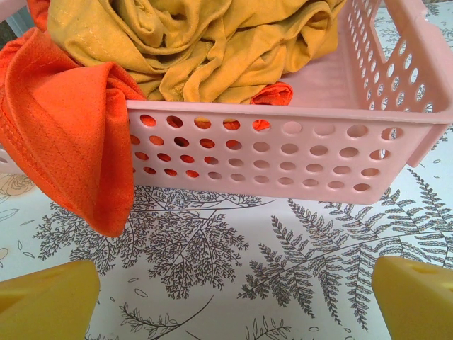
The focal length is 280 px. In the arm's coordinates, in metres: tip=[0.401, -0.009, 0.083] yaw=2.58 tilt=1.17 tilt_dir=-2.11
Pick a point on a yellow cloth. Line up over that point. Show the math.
Yellow cloth: at (209, 51)
Going straight down, the gripper lands at: (243, 319)
Error right in the picture ≈ -0.013 m
Error up in the picture ≈ 0.147 m
Picture right, in the arm's axes = (cos(yaw), sin(yaw)) = (cos(2.58), sin(2.58)) = (-0.846, 0.533)
Picture up, in the arm's axes = (-sin(yaw), cos(yaw)) = (-0.533, -0.846)
Move = error right × picture right + error up × picture up = -0.013 × (-0.846, 0.533) + 0.147 × (-0.533, -0.846) = (-0.067, -0.131) m
Goal = tip + move = (0.401, -0.009) + (-0.067, -0.131) = (0.334, -0.140) m
Length of the move = √((-0.067)² + (-0.131)²) = 0.147 m
Lined up to begin with (within 0.02 m)? 0.147 ≥ 0.02, so no
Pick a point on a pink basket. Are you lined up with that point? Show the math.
Pink basket: at (356, 123)
Going straight down, the gripper lands at: (243, 319)
Error right in the picture ≈ 0.056 m
Error up in the picture ≈ 0.059 m
Picture right, in the arm's axes = (cos(yaw), sin(yaw)) = (cos(2.58), sin(2.58)) = (-0.846, 0.533)
Picture up, in the arm's axes = (-sin(yaw), cos(yaw)) = (-0.533, -0.846)
Move = error right × picture right + error up × picture up = 0.056 × (-0.846, 0.533) + 0.059 × (-0.533, -0.846) = (-0.079, -0.020) m
Goal = tip + move = (0.401, -0.009) + (-0.079, -0.020) = (0.322, -0.029) m
Length of the move = √((-0.079)² + (-0.020)²) = 0.081 m
Lined up (within 0.02 m)? 0.081 ≥ 0.02, so no
